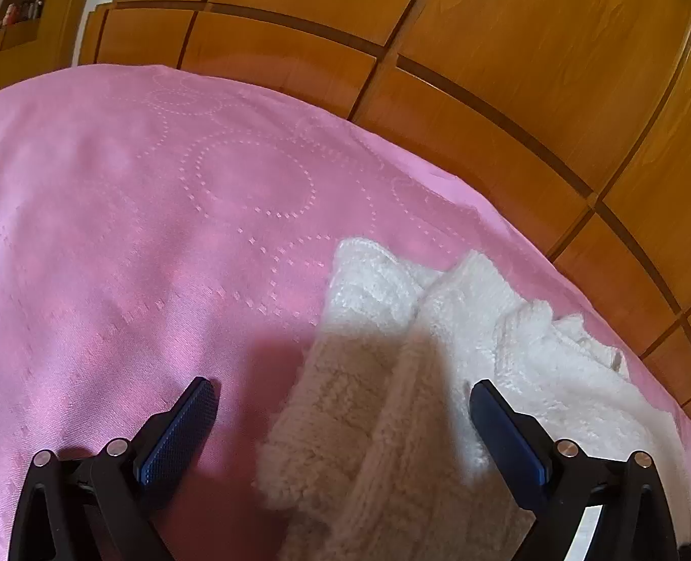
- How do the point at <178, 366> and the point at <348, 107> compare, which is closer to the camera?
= point at <178, 366>
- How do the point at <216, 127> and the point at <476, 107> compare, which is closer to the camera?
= point at <216, 127>
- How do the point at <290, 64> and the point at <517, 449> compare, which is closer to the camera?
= point at <517, 449>
